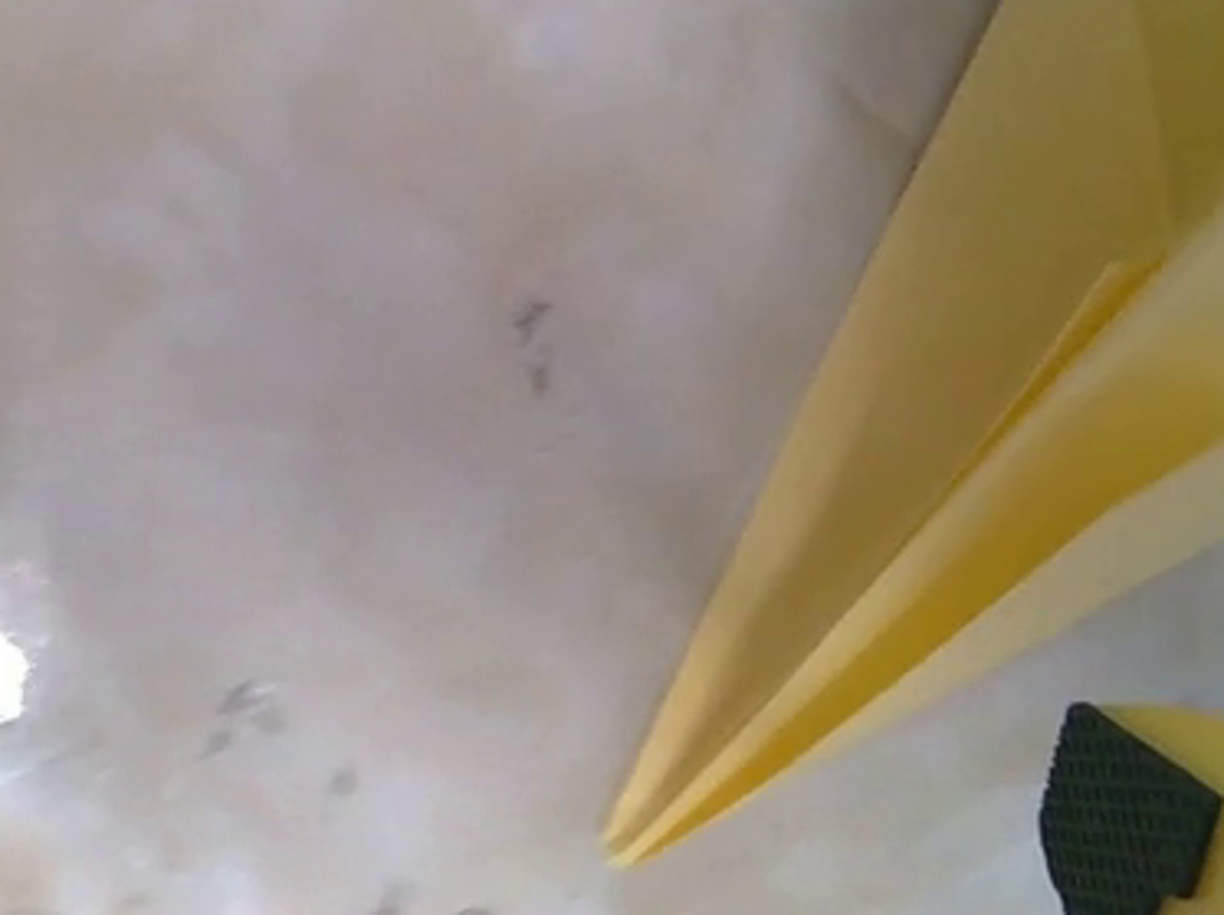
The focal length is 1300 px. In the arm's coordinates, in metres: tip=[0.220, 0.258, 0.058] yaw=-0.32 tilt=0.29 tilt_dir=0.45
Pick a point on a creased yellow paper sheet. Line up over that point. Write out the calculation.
Creased yellow paper sheet: pixel (1166, 286)
Where the gripper would land: (327, 485)
Offset right in the picture ≈ 0.102 m
Offset up in the picture ≈ 0.018 m
Picture right, in the arm's axes = (cos(yaw), sin(yaw)) = (cos(-0.32), sin(-0.32)) = (0.949, -0.315)
Picture up, in the arm's axes = (-sin(yaw), cos(yaw)) = (0.315, 0.949)
Move = offset right × picture right + offset up × picture up = 0.102 × (0.949, -0.315) + 0.018 × (0.315, 0.949) = (0.102, -0.015) m
New position = tip + move = (0.220, 0.258) + (0.102, -0.015) = (0.322, 0.243) m
Length of the move = √(0.102² + (-0.015)²) = 0.103 m
Lined up before the move (within 0.02 m)? 0.103 ≥ 0.02, so no
